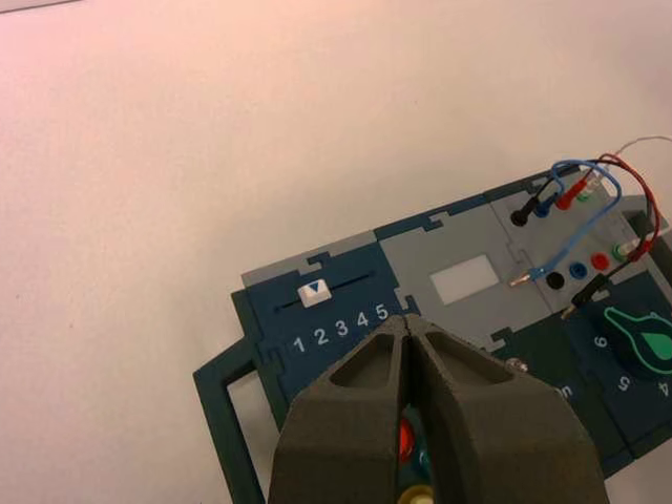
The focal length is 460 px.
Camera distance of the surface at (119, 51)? About 48.6 cm.
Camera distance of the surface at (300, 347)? About 29.7 cm.
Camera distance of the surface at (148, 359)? About 36.9 cm.
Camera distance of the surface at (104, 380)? About 36.1 cm.
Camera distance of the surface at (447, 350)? About 10.5 cm.
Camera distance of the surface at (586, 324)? About 32.1 cm.
